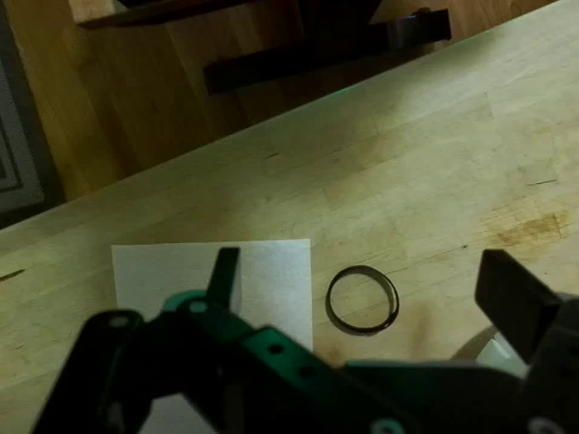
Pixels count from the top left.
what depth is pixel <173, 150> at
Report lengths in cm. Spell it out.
one hundred twenty-three centimetres
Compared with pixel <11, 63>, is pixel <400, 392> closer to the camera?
yes
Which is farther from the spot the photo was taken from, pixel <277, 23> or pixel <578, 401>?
pixel <277, 23>
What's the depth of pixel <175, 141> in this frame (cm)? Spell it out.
one hundred twenty-two centimetres
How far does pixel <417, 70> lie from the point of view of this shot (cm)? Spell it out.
thirty-seven centimetres
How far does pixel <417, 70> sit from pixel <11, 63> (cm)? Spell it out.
one hundred twenty-four centimetres
